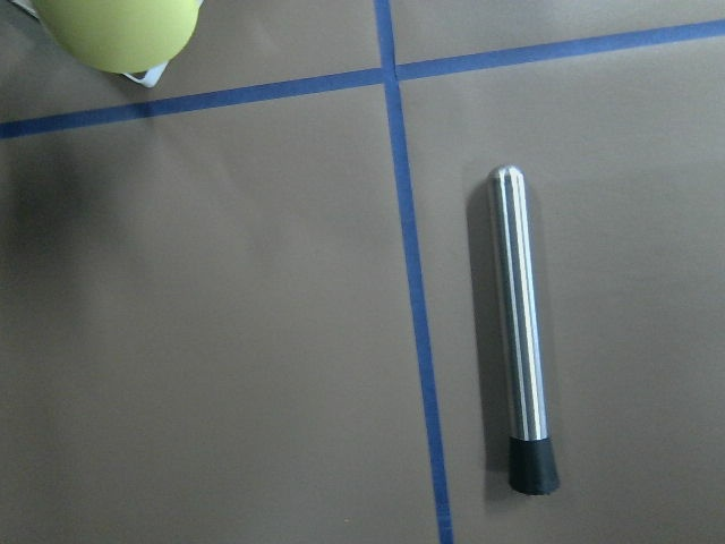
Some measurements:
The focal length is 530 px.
Along the camera's viewing axis, the spot at (421, 219) is 0.34 metres out.
The spot at (565, 283) and the spot at (421, 219) sit about 0.10 metres from each other.
The spot at (13, 197) appears at a camera distance of 0.35 metres.
The 3D distance between the spot at (469, 64) and the spot at (13, 197) comes to 0.31 metres.
The spot at (565, 283) lies at roughly 0.35 metres from the camera.
The estimated depth of the spot at (288, 501) from the camera is 0.36 metres.
The spot at (75, 438) sits 0.36 metres from the camera.
